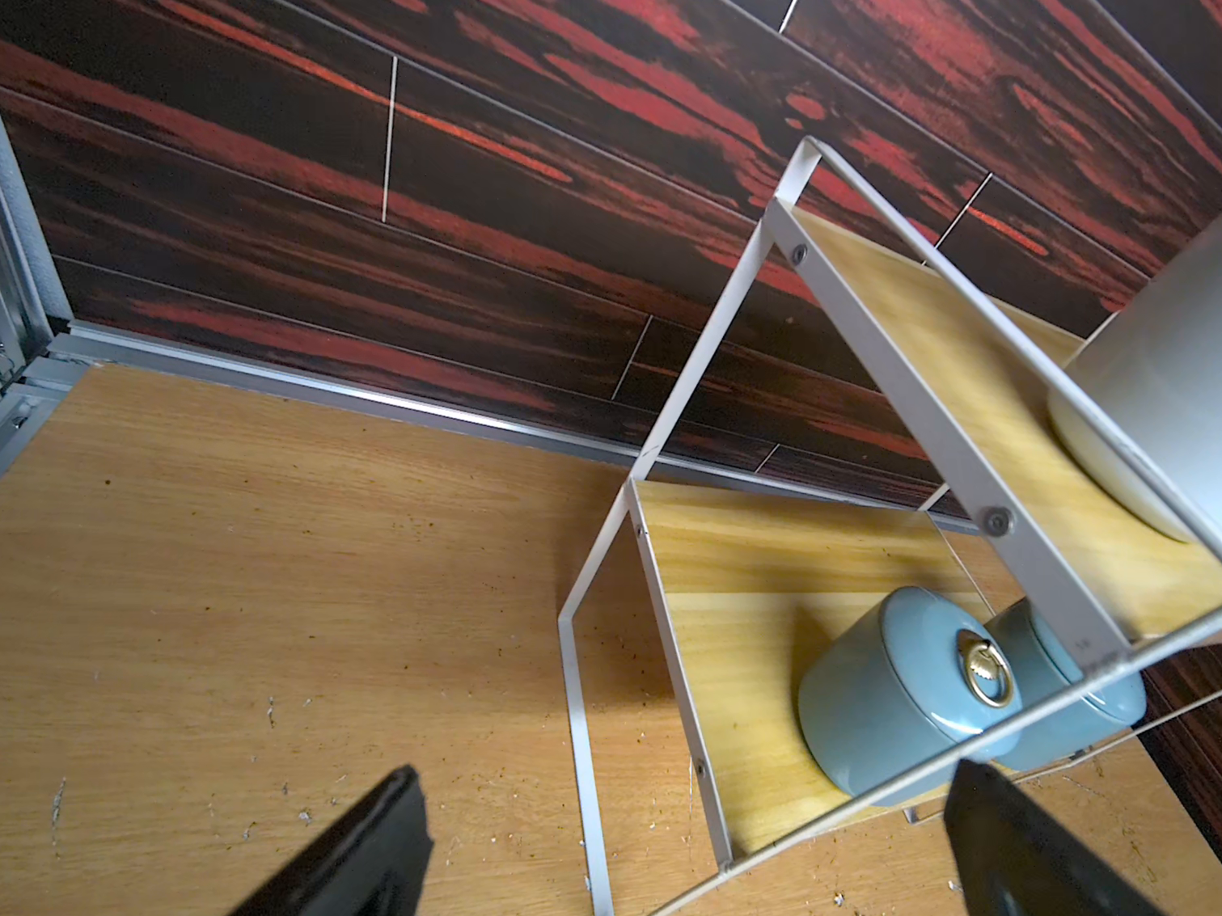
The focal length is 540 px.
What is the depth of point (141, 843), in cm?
26.7
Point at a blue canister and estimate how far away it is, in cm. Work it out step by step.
Location: (906, 687)
Edges: (802, 731), (988, 634)
Size in the image = √((988 − 802)² + (731 − 634)²) = 210 px
Physical size ≈ 9.5 cm
Distance from the camera = focal length × physical size ÷ size in the image = 540 × 9.5 ÷ 210 = 24.4 cm
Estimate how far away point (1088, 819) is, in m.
0.573
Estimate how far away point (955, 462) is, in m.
0.159
